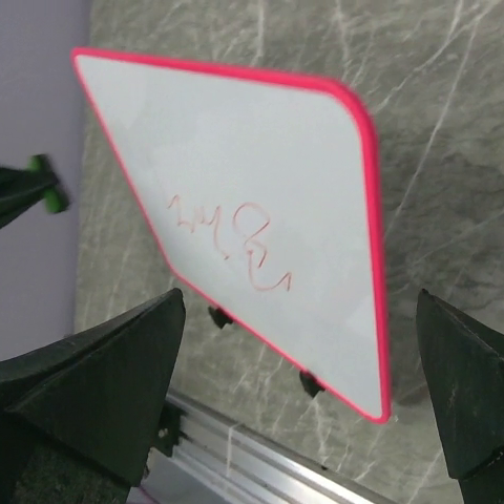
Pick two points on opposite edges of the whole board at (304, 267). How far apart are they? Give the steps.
Actual size: about 29.1 cm
Edge pixels: (208, 63), (379, 423)
Size in the image = sqrt((379 - 208)^2 + (423 - 63)^2) = 399 px
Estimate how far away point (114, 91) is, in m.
0.348
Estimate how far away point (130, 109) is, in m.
0.346
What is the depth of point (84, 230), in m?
0.769
